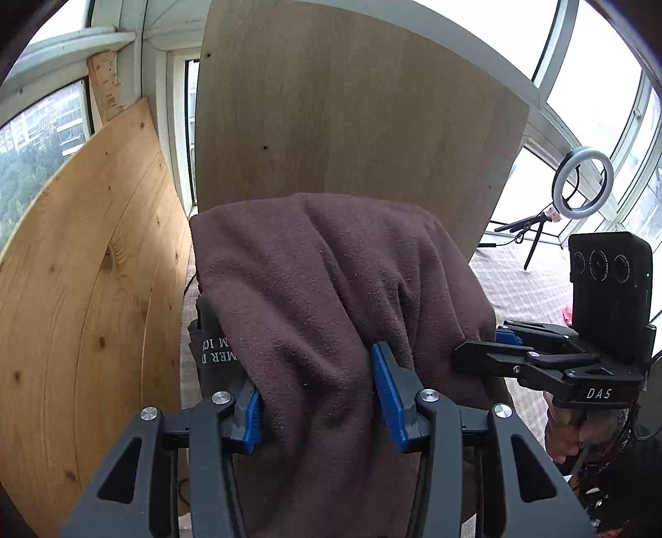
(1) What's the camera's distance to the spot at (436, 127)?
Solution: The depth is 0.276 meters.
(2) The spot at (262, 301) closer than the spot at (459, 312)?
Solution: yes
(3) Depth reading at the spot at (270, 180)?
Solution: I'd estimate 0.290 meters.
(4) Camera distance of the spot at (476, 140)?
Solution: Its depth is about 0.296 meters.
(5) Checking: how far is the spot at (483, 130) from my camera right now?
Solution: About 0.284 meters from the camera.
(6) Measure how far the spot at (483, 130) and the spot at (436, 127) are from each other.
Solution: I'd say 0.093 meters.
